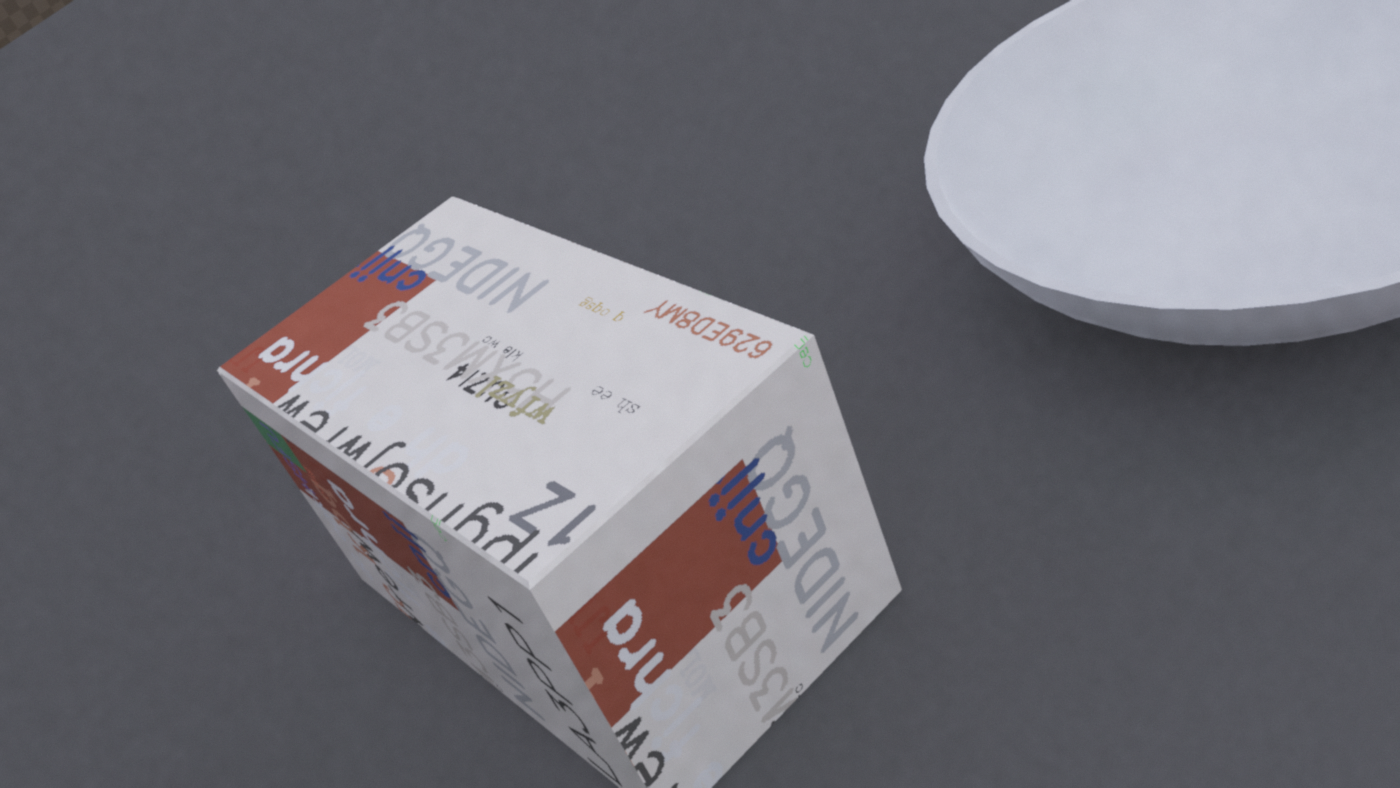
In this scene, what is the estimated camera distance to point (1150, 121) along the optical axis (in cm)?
38.7

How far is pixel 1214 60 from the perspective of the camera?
0.388 metres

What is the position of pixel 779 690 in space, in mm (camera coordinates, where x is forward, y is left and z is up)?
(283, -16, -59)

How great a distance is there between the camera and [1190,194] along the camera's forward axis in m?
0.365

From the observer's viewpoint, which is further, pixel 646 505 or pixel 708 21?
pixel 708 21

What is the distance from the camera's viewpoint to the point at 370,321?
31.0 cm

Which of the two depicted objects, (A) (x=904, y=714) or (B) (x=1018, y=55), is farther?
(B) (x=1018, y=55)

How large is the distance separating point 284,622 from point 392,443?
0.108 m

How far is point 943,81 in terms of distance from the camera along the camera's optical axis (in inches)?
17.97

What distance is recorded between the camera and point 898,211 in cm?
40.9

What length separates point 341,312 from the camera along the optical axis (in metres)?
0.317

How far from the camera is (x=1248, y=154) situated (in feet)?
1.215

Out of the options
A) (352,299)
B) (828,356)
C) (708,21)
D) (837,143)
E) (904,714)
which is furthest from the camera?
(708,21)

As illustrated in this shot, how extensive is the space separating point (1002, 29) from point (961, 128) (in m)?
0.117

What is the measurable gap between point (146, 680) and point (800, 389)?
0.201 m

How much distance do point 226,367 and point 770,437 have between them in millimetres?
132

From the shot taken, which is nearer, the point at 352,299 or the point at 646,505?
the point at 646,505

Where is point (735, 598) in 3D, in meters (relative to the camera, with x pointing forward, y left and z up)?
(0.266, -0.007, -0.038)

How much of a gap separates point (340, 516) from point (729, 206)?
0.173 m

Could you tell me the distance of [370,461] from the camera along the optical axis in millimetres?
271

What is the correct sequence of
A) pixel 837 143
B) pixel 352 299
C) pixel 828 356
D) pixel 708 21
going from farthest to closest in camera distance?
1. pixel 708 21
2. pixel 837 143
3. pixel 828 356
4. pixel 352 299

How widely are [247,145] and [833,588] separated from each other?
411 millimetres

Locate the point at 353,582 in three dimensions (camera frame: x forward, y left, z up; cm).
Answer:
(36.2, 8.8, -4.8)
